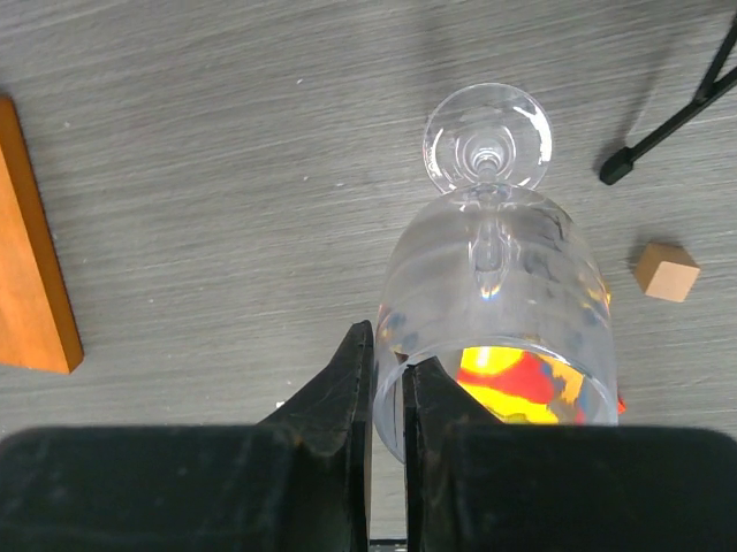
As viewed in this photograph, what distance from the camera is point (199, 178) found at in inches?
12.85

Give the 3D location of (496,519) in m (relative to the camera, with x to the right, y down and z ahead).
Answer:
(0.009, 0.016, 0.033)

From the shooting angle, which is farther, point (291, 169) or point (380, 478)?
point (380, 478)

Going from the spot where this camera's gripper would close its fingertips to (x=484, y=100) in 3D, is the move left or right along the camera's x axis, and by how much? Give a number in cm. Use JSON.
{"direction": "right", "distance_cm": 5.7}

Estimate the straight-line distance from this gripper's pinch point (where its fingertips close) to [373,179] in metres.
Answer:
0.18

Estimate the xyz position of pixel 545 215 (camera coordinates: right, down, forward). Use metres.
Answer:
(0.052, -0.018, 0.142)

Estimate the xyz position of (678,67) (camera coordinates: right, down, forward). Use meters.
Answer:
(0.163, -0.110, 0.250)

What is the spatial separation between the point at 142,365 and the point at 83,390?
7.3 centimetres

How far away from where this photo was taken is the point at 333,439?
0.216ft

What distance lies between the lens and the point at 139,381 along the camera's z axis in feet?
1.42

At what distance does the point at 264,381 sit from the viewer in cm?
41.1

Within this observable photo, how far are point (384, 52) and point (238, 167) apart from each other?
0.377ft

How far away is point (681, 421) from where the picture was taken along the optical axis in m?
0.37

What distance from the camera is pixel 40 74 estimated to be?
0.31 meters

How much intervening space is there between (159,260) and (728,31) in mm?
372

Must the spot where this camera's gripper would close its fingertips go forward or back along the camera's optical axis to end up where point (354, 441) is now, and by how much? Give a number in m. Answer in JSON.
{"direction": "back", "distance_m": 0.067}

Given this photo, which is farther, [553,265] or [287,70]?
[287,70]

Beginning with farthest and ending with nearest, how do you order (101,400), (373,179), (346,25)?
(101,400), (373,179), (346,25)

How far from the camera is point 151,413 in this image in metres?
0.45

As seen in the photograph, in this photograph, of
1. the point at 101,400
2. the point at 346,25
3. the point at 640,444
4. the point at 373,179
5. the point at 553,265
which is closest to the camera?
the point at 640,444

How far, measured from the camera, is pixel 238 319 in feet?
1.25

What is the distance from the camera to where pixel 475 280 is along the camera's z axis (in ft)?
0.42

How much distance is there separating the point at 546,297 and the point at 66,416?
489 millimetres

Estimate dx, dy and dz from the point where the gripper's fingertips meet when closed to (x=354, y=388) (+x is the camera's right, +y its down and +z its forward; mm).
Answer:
(-9, 4, -54)

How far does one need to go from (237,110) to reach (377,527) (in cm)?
40.7

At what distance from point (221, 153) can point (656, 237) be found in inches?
10.88

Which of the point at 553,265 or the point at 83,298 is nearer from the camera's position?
the point at 553,265
